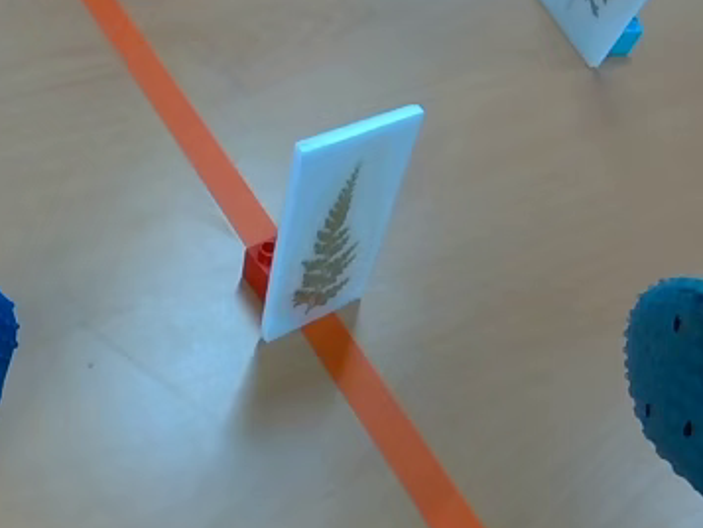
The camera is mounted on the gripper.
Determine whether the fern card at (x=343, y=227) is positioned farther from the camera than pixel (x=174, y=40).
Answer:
no
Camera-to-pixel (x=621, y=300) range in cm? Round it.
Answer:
40 centimeters
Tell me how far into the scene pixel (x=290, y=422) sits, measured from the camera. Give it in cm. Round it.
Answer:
32 centimeters
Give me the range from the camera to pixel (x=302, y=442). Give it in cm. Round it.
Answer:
32 centimeters
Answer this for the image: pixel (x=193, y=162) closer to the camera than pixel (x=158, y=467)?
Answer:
no
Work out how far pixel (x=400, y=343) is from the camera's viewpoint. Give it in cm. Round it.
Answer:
35 centimeters
